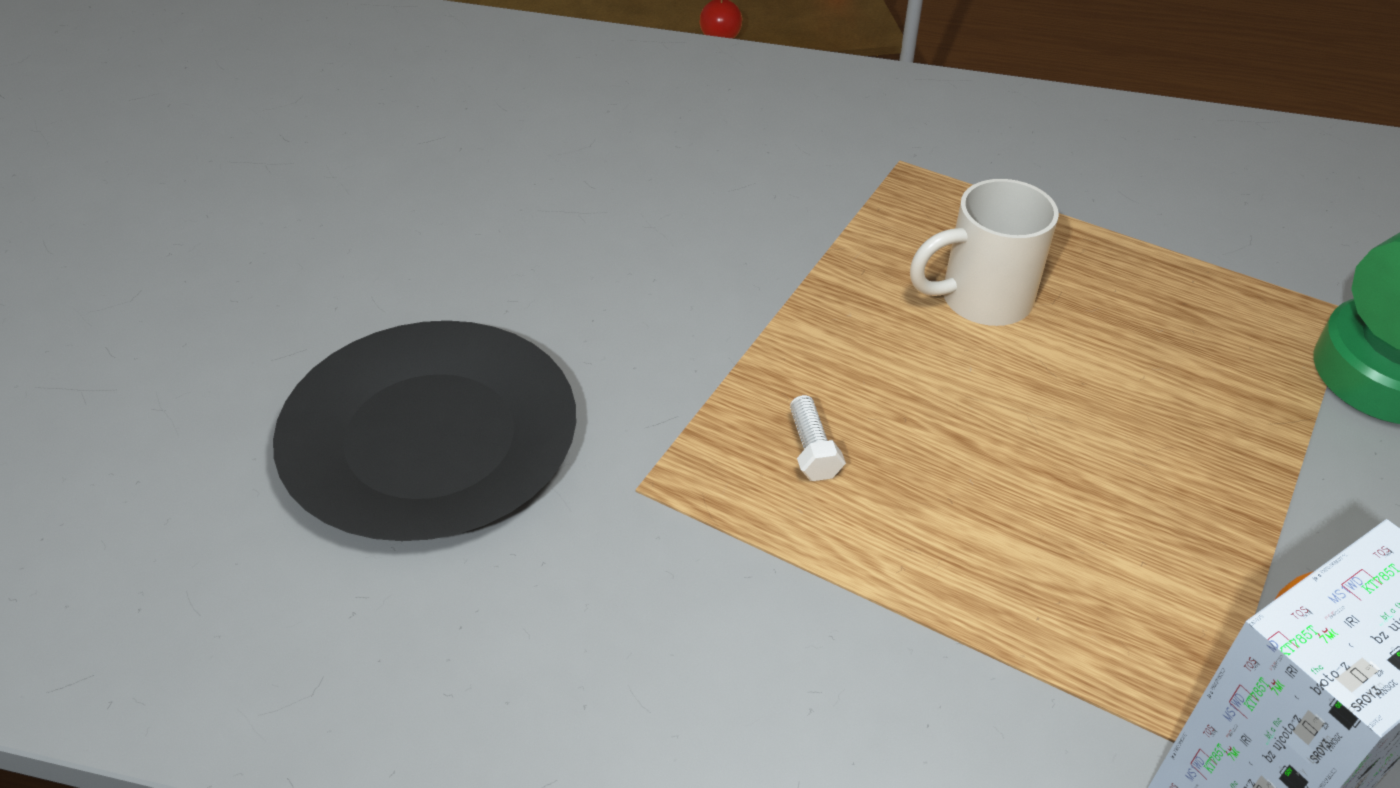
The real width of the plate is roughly 188 mm.
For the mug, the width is 78 mm.
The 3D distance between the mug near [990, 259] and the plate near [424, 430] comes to 391 mm.
